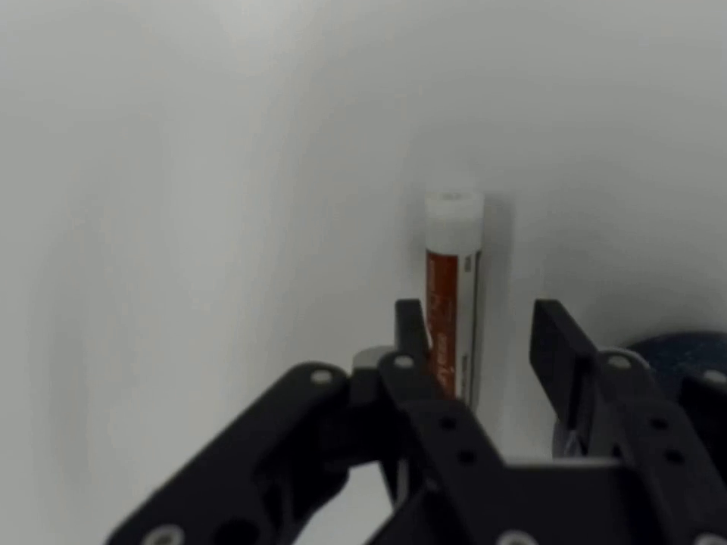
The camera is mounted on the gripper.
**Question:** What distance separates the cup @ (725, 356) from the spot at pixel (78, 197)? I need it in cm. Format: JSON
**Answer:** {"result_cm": 22.0}

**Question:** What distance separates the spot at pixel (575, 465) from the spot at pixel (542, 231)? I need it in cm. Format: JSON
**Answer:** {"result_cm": 10.6}

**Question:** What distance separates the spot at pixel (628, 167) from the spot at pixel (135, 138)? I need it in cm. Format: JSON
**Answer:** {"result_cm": 16.1}

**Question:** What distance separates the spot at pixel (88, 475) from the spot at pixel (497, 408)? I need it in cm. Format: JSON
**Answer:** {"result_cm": 17.9}

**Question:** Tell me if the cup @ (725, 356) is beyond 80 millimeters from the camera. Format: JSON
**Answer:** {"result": true}

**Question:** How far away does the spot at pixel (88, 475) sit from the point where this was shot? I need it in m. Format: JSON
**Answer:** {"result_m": 0.246}

